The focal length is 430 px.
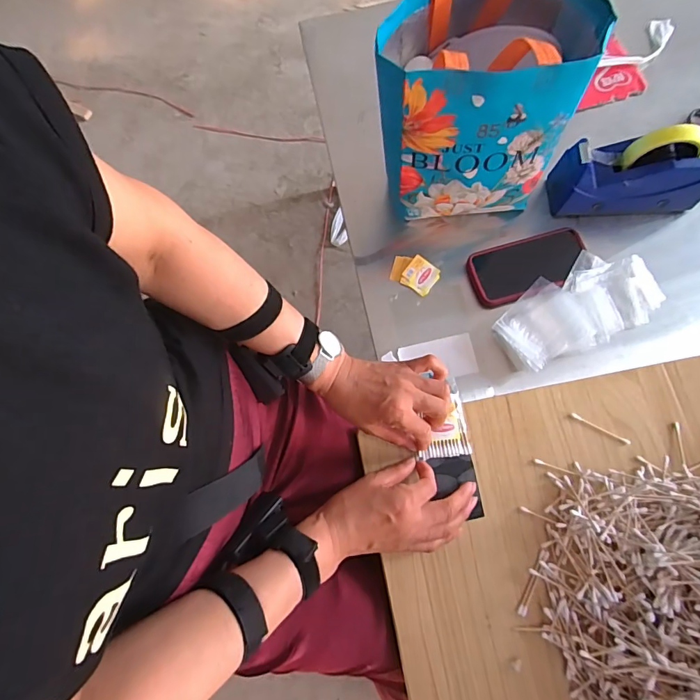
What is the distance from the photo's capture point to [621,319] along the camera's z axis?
0.604 m

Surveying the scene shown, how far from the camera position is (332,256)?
1210mm

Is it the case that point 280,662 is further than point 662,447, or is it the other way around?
point 662,447

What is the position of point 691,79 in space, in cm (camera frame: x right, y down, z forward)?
(59.7, -47.2, 74.7)

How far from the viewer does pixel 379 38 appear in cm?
47.3

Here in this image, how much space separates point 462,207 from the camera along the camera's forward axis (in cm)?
63.2

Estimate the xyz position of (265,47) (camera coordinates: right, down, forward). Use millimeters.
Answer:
(-277, -989, 1399)

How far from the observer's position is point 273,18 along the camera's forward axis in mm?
1444

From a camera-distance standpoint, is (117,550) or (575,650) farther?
(575,650)

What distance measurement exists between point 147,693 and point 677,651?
0.473 m

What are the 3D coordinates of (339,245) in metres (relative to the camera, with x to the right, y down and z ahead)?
(-0.028, -0.294, 1.199)

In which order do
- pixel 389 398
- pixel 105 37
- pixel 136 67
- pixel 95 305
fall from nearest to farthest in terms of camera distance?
1. pixel 95 305
2. pixel 389 398
3. pixel 136 67
4. pixel 105 37

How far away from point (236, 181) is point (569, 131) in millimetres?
908

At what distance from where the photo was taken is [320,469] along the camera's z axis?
1.691ft

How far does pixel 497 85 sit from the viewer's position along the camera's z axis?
0.441 metres

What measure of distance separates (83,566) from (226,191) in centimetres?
121.7

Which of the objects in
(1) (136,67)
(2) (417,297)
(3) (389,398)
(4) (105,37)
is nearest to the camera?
(3) (389,398)

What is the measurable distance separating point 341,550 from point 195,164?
1.249 m

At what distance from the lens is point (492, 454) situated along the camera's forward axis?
0.515 meters

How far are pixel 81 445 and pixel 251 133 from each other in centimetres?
130.7

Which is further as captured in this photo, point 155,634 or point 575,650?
point 575,650

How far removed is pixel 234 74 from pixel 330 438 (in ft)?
4.555

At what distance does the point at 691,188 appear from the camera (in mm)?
604
